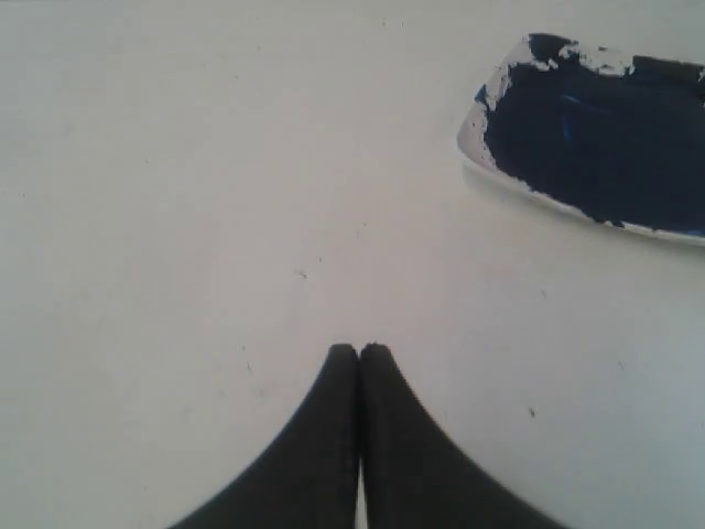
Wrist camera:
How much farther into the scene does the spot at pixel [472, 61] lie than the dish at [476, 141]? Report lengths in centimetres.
The camera's distance to the spot at pixel [472, 61] is greater than its distance to the dish at [476, 141] by 12.1 cm.
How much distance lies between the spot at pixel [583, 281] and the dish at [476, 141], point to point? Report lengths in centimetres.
In the real scene, the spot at pixel [583, 281] and the dish at [476, 141] are separated by 13.3 cm, point to point.
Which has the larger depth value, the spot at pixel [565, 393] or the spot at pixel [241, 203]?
Given the spot at pixel [565, 393] and the spot at pixel [241, 203], the farther one from the lens is the spot at pixel [241, 203].
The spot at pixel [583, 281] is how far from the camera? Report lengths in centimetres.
The depth of the spot at pixel [583, 281] is 31.9 cm.
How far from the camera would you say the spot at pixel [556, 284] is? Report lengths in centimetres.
Relative to the camera, the spot at pixel [556, 284] sits at a depth of 31.7 cm.
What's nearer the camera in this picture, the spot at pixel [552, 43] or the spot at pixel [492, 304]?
For the spot at pixel [552, 43] versus the spot at pixel [492, 304], closer to the camera is the spot at pixel [492, 304].
